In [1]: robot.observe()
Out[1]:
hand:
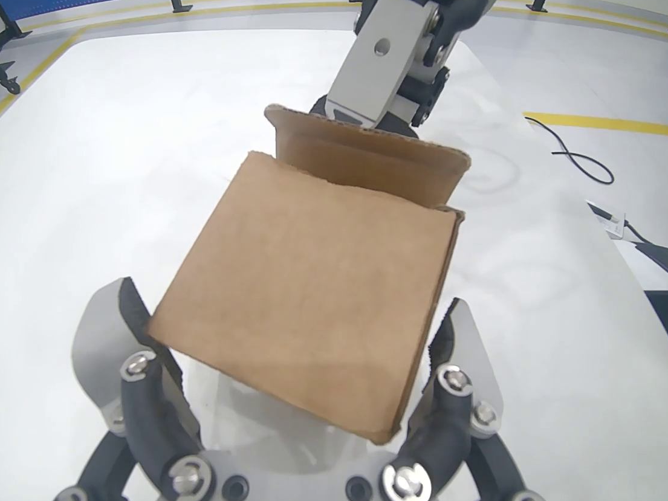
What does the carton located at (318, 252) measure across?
about 8.9 cm

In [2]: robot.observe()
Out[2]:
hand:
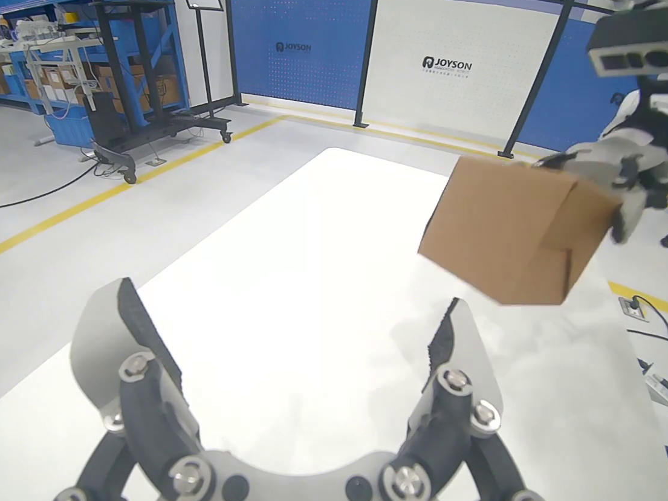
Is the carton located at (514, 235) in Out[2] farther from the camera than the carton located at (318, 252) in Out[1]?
yes

